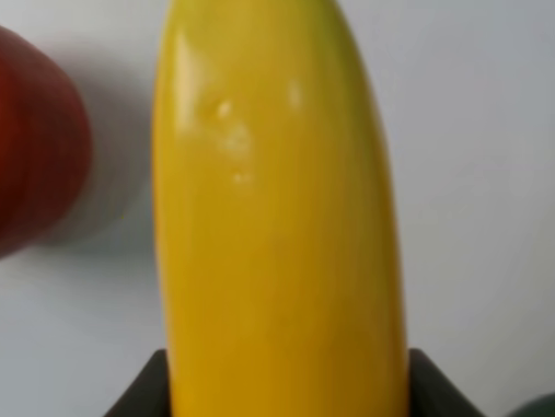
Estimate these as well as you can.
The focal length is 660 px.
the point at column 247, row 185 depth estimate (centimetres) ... 8.3
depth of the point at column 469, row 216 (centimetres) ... 24.3
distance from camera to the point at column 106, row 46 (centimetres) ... 24.0
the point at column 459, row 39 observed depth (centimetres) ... 23.5
